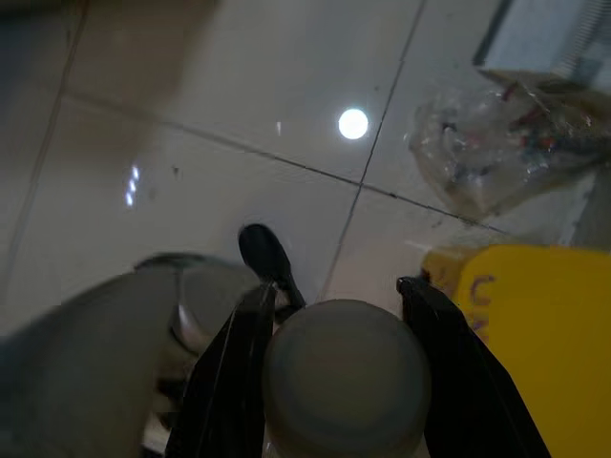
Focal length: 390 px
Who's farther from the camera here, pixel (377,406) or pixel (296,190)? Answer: Pixel (296,190).
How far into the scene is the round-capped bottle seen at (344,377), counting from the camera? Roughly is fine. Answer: 76 millimeters.
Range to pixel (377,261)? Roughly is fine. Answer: 643 millimeters.
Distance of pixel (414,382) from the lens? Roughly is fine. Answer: 77 millimeters.
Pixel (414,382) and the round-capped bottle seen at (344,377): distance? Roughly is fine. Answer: 14 millimeters.
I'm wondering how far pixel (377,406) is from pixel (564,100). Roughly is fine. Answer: 634 millimeters.
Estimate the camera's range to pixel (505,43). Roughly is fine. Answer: 577 millimeters.
